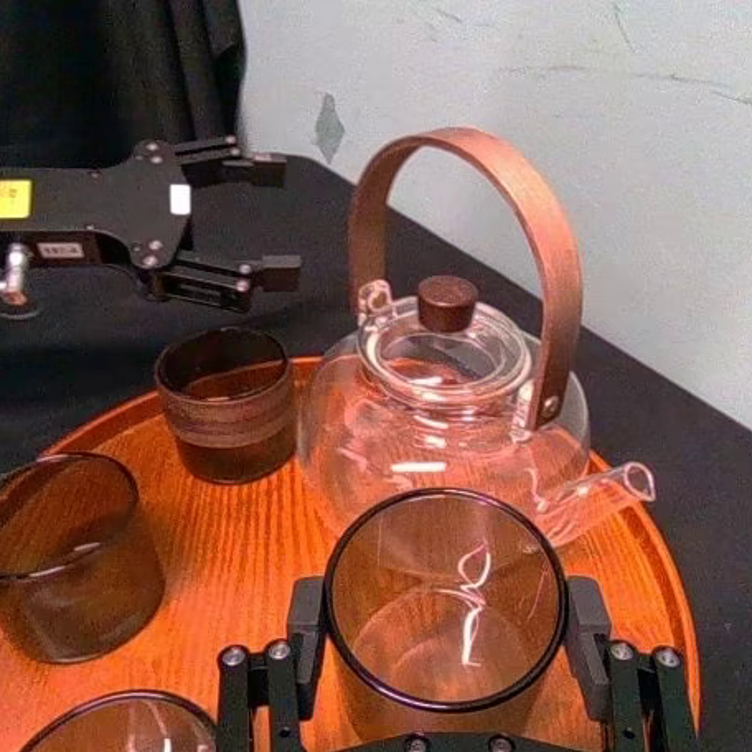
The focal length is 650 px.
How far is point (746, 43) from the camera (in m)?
0.34
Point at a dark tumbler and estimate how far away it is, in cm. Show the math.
Position in the image: (53, 545)
Opposite edges: (20, 468), (110, 648)
Size in the image = sqrt((110 - 20)^2 + (648 - 468)^2) = 201 px
True size: about 8.5 cm
Depth = focal length * true size / size in the image = 650 * 8.5 / 201 = 27.5 cm
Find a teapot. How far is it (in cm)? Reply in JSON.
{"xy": [436, 396], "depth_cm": 27.2}
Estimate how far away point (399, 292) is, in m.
0.54
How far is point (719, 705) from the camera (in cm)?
26.4
